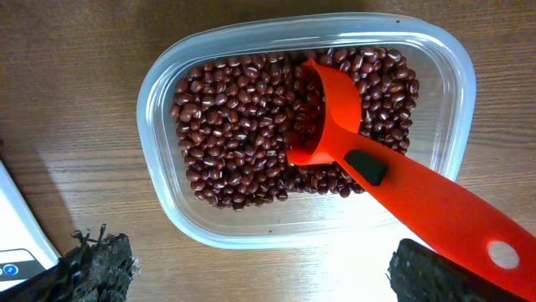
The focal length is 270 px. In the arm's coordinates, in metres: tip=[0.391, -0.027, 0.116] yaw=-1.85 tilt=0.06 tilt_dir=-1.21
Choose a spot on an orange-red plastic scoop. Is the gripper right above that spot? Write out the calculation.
Orange-red plastic scoop: pixel (450, 218)
Going straight down, the gripper lands at: (260, 159)
Error right in the image ~ 0.055 m
Error up in the image ~ 0.019 m, after correcting for the viewing angle (in raw pixels, the point is below the landing spot)
Image right, in the arm's axes = (cos(yaw), sin(yaw)) = (cos(-1.85), sin(-1.85)) = (-0.276, -0.961)
Image up, in the arm's axes = (-sin(yaw), cos(yaw)) = (0.961, -0.276)
Move = error right * image right + error up * image up = 0.055 * (-0.276, -0.961) + 0.019 * (0.961, -0.276) = (0.003, -0.058) m
New position = tip + move = (0.391, -0.027) + (0.003, -0.058) = (0.394, -0.085) m
Length of the move = sqrt(0.003**2 + (-0.058)**2) = 0.058 m
Lined up (within 0.02 m)? 0.058 >= 0.02, so no
